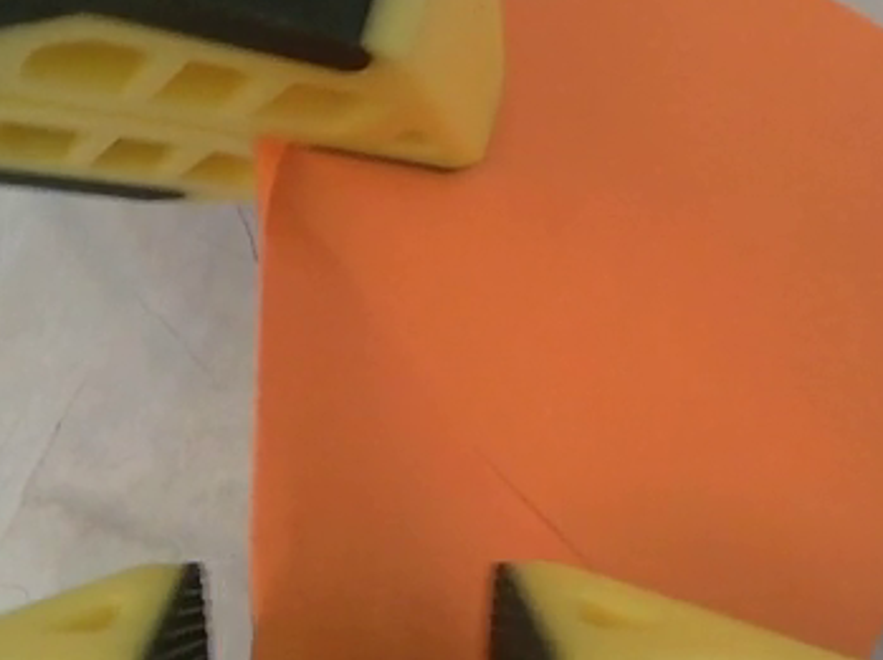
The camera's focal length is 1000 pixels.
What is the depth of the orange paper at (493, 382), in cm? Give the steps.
Physical span ≈ 9.1 cm
Endpoints: (265, 233), (880, 634)
Apparent span = √((880 - 265)² + (634 - 233)²) = 734 px
Distance from the camera = focal length × physical span / apparent span = 1000 × 9.1 / 734 = 12.4 cm
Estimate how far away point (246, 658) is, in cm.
13.8
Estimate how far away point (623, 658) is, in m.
0.070
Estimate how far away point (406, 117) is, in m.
0.104
